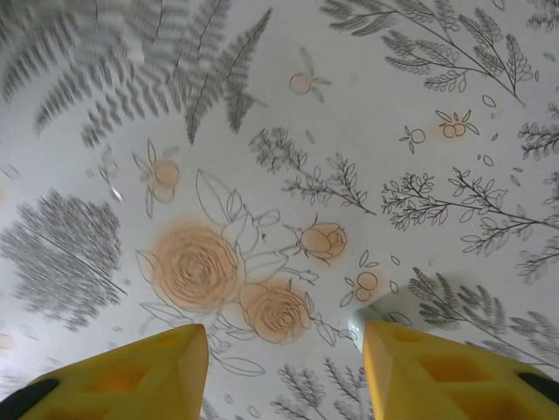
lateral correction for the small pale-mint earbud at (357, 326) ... Right
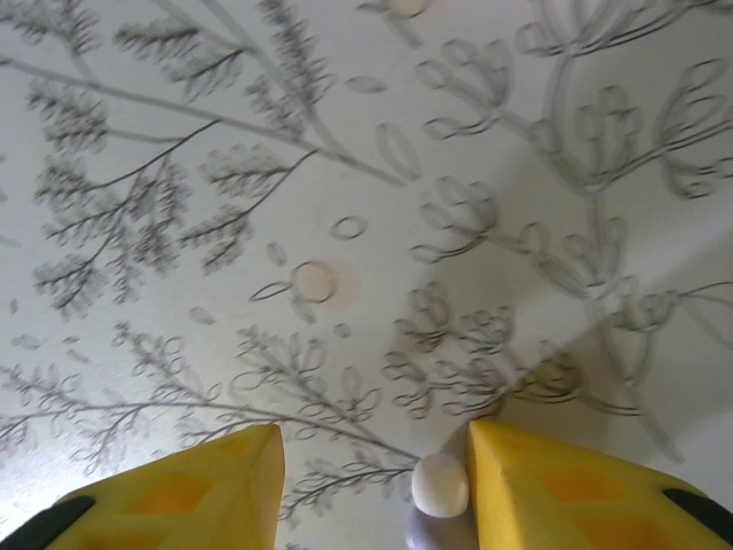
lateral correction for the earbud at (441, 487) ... Right
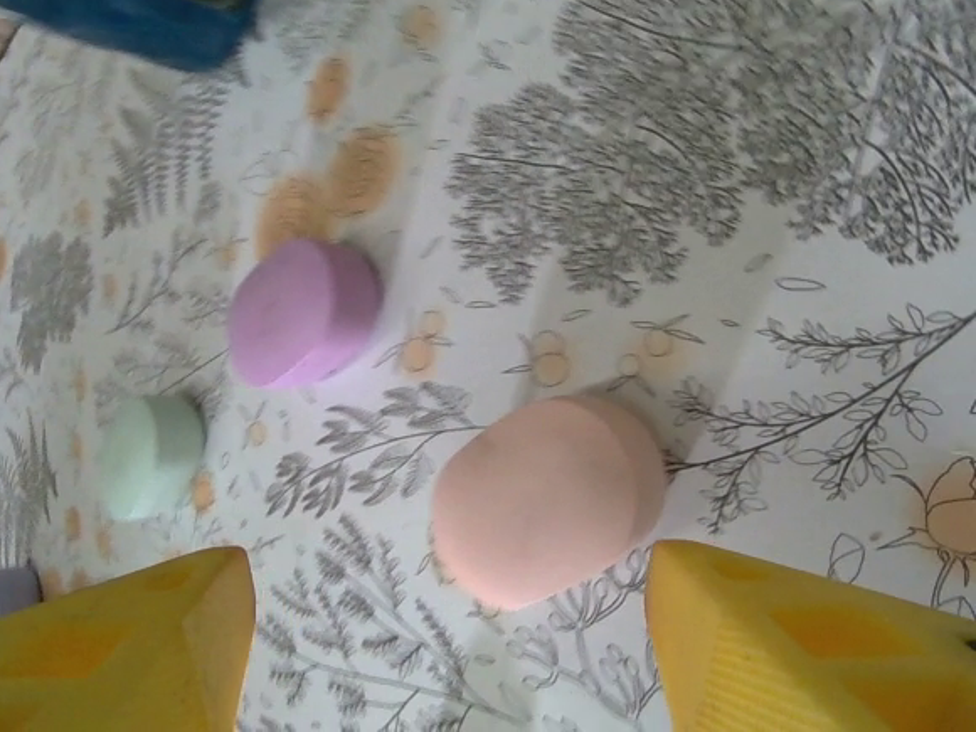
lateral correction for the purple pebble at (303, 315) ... Left
